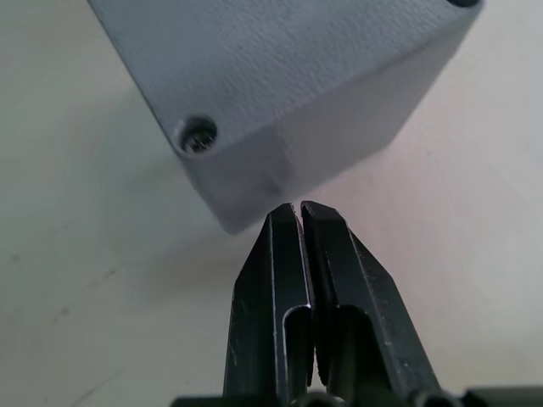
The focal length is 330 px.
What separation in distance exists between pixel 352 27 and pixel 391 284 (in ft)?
0.172

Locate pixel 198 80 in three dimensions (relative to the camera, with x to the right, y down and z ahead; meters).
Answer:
(-0.014, -0.024, 0.066)

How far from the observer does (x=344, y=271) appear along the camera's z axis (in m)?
0.065

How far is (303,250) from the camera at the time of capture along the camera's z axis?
7.3 centimetres

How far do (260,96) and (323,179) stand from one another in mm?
54

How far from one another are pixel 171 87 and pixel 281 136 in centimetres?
2.5

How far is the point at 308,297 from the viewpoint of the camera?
0.060 m

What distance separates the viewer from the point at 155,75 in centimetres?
6.6

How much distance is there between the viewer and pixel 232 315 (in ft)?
0.207

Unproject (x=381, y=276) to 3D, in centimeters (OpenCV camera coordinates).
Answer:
(2.3, 1.6, 6.7)

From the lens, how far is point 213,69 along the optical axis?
0.067 meters

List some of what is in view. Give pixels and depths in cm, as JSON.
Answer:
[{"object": "screw", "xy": [200, 135], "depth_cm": 6.5}]

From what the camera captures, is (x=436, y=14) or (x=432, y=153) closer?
(x=436, y=14)

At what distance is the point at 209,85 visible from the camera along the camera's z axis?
0.066m

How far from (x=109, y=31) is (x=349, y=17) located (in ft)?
0.166

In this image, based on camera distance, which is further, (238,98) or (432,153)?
(432,153)

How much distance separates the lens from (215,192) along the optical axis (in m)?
0.082
